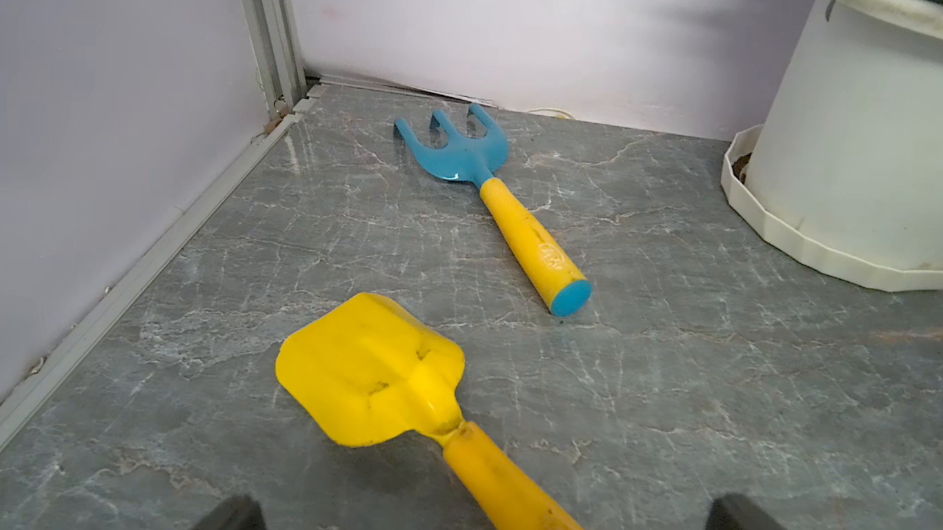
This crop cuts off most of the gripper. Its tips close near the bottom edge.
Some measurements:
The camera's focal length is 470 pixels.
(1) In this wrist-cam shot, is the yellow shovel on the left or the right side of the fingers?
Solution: Left.
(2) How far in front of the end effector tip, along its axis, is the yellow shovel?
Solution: ~3.7 in.
